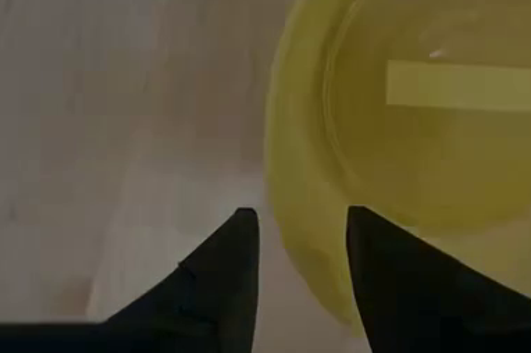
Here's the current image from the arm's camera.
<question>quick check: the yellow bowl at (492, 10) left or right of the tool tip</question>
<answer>right</answer>
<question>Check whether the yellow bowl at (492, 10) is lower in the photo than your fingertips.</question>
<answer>no</answer>
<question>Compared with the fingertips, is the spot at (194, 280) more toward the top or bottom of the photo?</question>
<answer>bottom</answer>
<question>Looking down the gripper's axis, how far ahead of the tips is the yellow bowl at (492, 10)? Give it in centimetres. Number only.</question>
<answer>3.0</answer>
